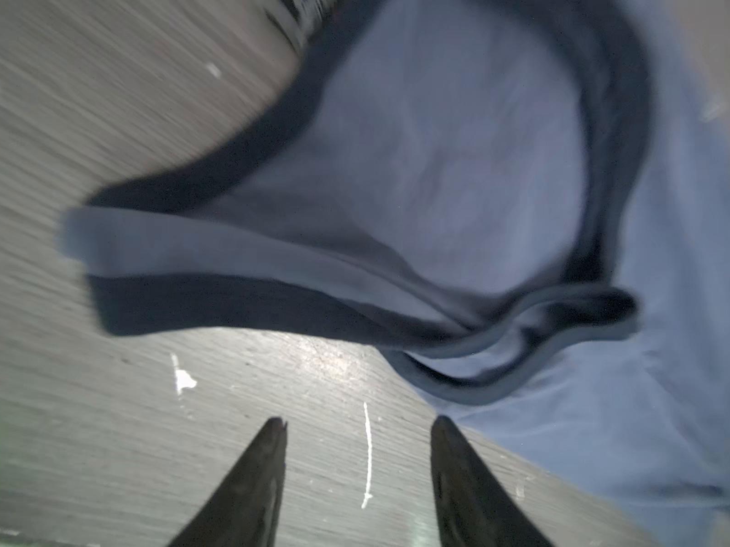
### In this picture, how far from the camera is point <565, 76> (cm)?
15.9 centimeters

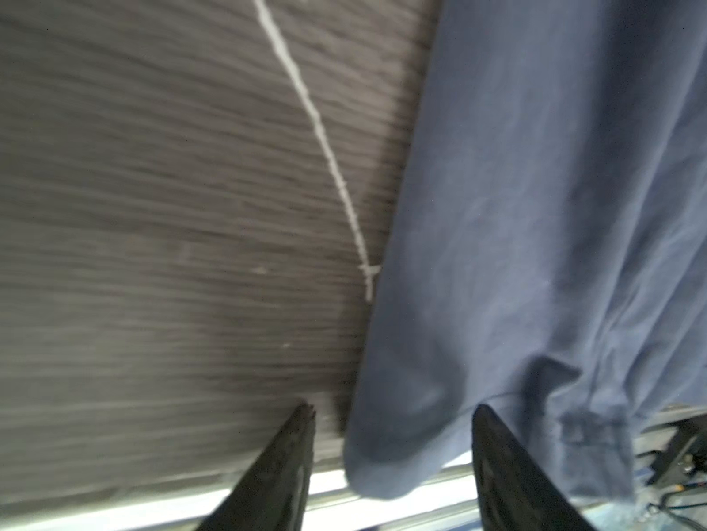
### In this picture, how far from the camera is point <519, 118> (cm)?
6.1 centimeters

